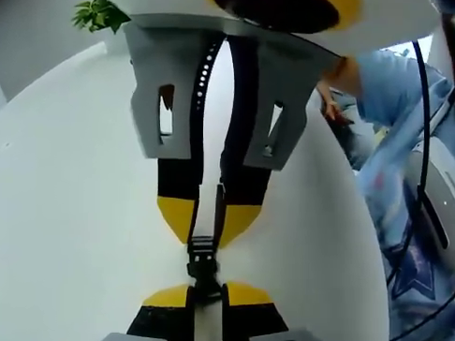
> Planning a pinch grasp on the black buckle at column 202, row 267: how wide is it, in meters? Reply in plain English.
The width across the black buckle at column 202, row 267 works out to 0.020 meters.
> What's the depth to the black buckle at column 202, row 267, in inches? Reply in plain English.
Seen from the camera, the black buckle at column 202, row 267 lies at a depth of 4.9 inches.
